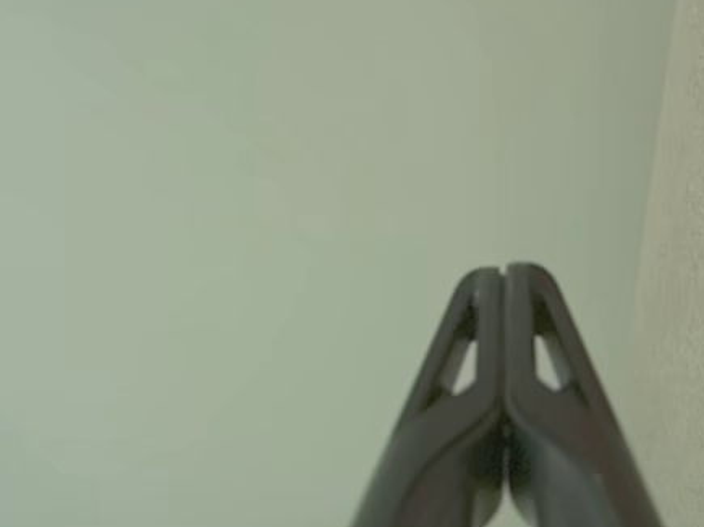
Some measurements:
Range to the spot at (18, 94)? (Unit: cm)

83.2

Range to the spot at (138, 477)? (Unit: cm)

116.9

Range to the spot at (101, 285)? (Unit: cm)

97.0

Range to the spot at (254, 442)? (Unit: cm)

111.5

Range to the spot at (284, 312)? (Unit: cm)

97.5

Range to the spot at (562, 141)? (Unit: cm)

80.8

